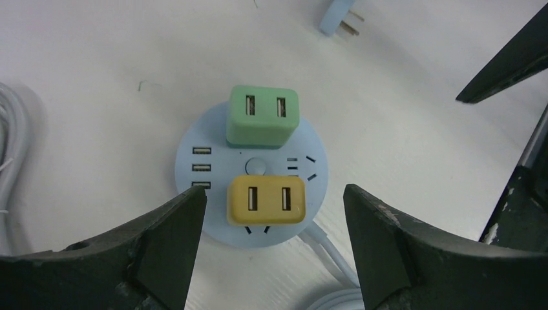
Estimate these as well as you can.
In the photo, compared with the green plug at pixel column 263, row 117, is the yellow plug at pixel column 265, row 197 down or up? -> Down
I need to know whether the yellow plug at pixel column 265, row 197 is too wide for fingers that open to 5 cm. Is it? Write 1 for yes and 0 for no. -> 0
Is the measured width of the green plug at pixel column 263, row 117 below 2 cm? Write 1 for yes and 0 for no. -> 0
